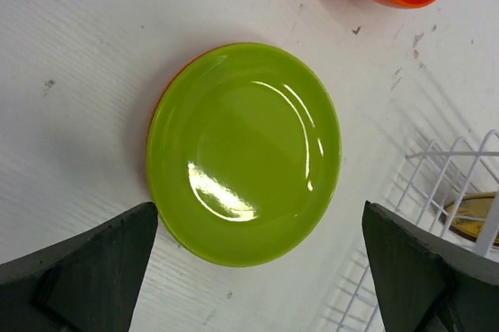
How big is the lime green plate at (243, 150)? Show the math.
Actual size: about 15.0 cm
Opposite edges: (243, 43), (243, 266)
Apparent size = 266 - 43 = 223 px
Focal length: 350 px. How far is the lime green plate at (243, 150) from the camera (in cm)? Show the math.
Depth = focal length * actual size / apparent size = 350 * 15.0 / 223 = 23.5 cm
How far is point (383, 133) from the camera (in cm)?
34.1
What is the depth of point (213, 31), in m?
0.239
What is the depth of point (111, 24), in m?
0.207
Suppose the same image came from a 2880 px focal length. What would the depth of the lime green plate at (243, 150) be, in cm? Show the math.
Depth = focal length * actual size / apparent size = 2880 * 15.0 / 223 = 193.7 cm
